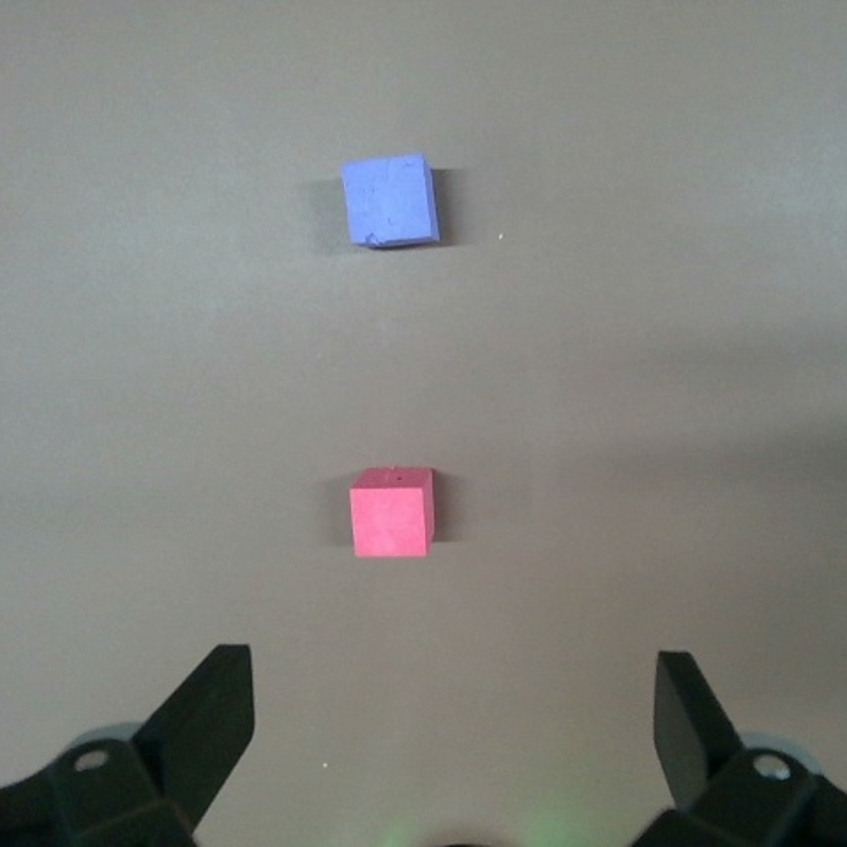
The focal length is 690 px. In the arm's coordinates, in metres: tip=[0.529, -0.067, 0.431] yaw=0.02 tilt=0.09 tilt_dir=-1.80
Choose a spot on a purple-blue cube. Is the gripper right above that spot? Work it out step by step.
Purple-blue cube: pixel (392, 212)
Where the gripper would land: (497, 417)
Offset right in the image ≈ -0.072 m
Offset up in the image ≈ 0.163 m
Image right, in the arm's axes = (cos(yaw), sin(yaw)) = (cos(0.02), sin(0.02)) = (1.000, 0.020)
Image up, in the arm's axes = (-sin(yaw), cos(yaw)) = (-0.020, 1.000)
Move = offset right × image right + offset up × image up = -0.072 × (1.000, 0.020) + 0.163 × (-0.020, 1.000) = (-0.075, 0.162) m
New position = tip + move = (0.529, -0.067) + (-0.075, 0.162) = (0.454, 0.095) m
Distance to move = √((-0.075)² + 0.162²) = 0.179 m
Lined up (within 0.02 m)? 0.179 ≥ 0.02, so no
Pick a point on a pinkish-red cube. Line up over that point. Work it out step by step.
Pinkish-red cube: pixel (392, 498)
Where the gripper would land: (497, 417)
Offset right in the image ≈ -0.083 m
Offset up in the image ≈ -0.056 m
Image right, in the arm's axes = (cos(yaw), sin(yaw)) = (cos(0.02), sin(0.02)) = (1.000, 0.020)
Image up, in the arm's axes = (-sin(yaw), cos(yaw)) = (-0.020, 1.000)
Move = offset right × image right + offset up × image up = -0.083 × (1.000, 0.020) + (-0.056) × (-0.020, 1.000) = (-0.082, -0.058) m
New position = tip + move = (0.529, -0.067) + (-0.082, -0.058) = (0.447, -0.125) m
Distance to move = √((-0.082)² + (-0.058)²) = 0.100 m
Lined up already (within 0.02 m)? 0.100 ≥ 0.02, so no
